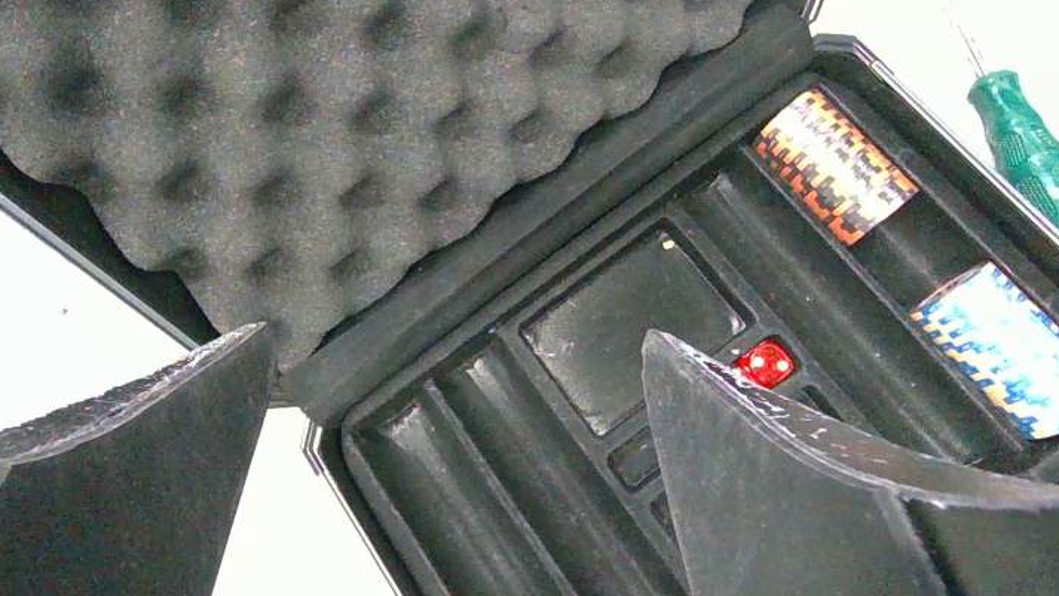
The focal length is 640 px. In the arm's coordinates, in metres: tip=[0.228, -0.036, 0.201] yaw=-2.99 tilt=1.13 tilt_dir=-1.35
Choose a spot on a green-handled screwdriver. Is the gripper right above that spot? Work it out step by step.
Green-handled screwdriver: pixel (1037, 165)
Spot straight below the gripper: (516, 385)
Offset right in the picture ≈ 0.245 m
Offset up in the picture ≈ 0.101 m
Picture right, in the arm's axes = (cos(yaw), sin(yaw)) = (cos(-2.99), sin(-2.99)) = (-0.989, -0.151)
Picture up, in the arm's axes = (-sin(yaw), cos(yaw)) = (0.151, -0.989)
Move = offset right × picture right + offset up × picture up = 0.245 × (-0.989, -0.151) + 0.101 × (0.151, -0.989) = (-0.227, -0.137) m
New position = tip + move = (0.228, -0.036) + (-0.227, -0.137) = (0.001, -0.173) m
Length of the move = √((-0.227)² + (-0.137)²) = 0.265 m
Lined up (within 0.02 m)? 0.265 ≥ 0.02, so no
